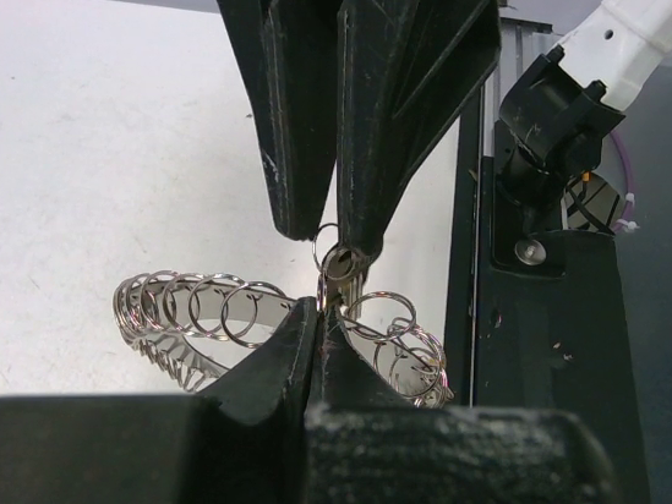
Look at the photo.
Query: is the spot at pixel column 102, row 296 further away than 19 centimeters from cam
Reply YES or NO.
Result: YES
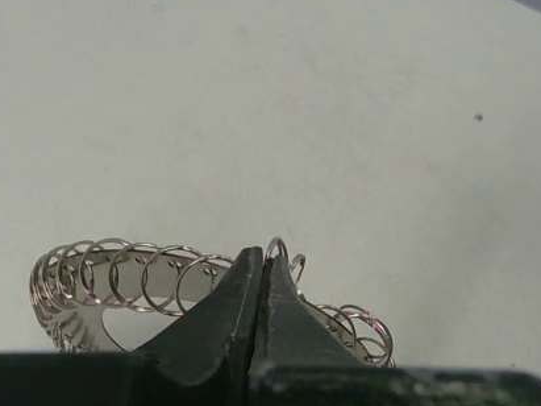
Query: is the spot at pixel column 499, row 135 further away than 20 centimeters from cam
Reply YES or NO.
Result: YES
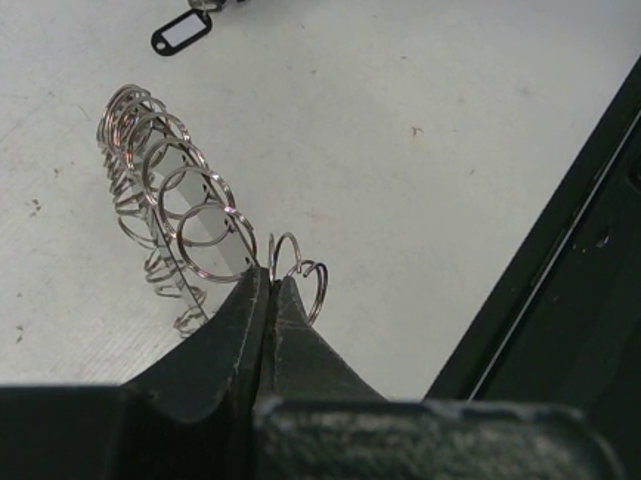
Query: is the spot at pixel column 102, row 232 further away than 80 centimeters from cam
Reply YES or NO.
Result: NO
